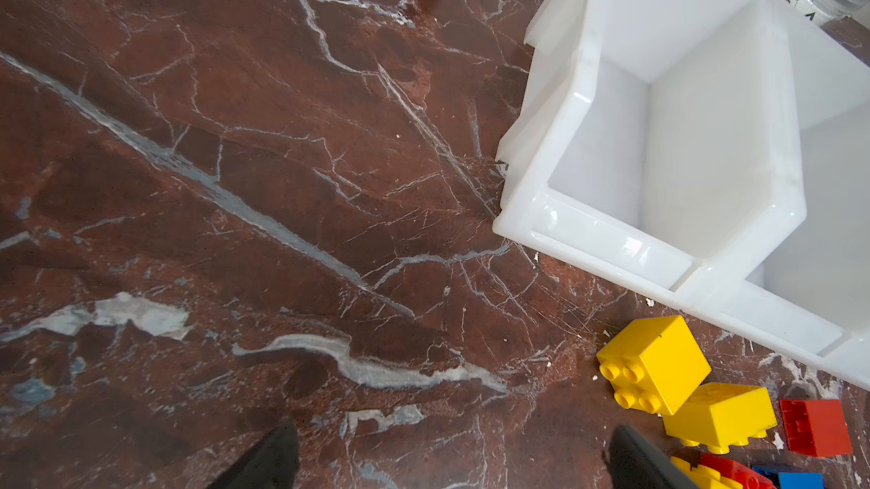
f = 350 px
If a robot mixed up left and right and fetched what it thought was the left one of the red lego at (815, 426) and the yellow lego at (654, 364) in this image, which would it bring, the yellow lego at (654, 364) or the red lego at (815, 426)? The red lego.
If a visual-servo error is the red lego at (815, 426)'s pixel position minus the yellow lego at (654, 364)'s, does the x part of that error point right or left? Right.
Between saying the glossy yellow studded brick at (722, 488) is on the photo's right and saying it is on the photo's left, which is the mistake, the second or the first? The second.
If the glossy yellow studded brick at (722, 488) had to be moved to sit on the centre marker, should it go left or right? Left.
